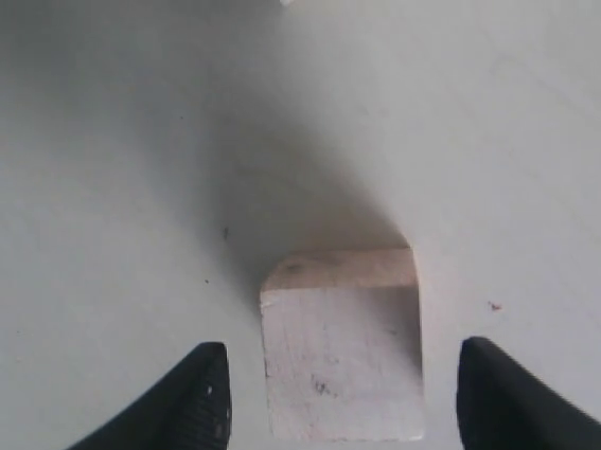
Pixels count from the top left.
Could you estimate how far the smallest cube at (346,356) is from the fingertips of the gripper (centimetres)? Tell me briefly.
The smallest cube at (346,356) is located 0.8 centimetres from the end effector's fingertips.
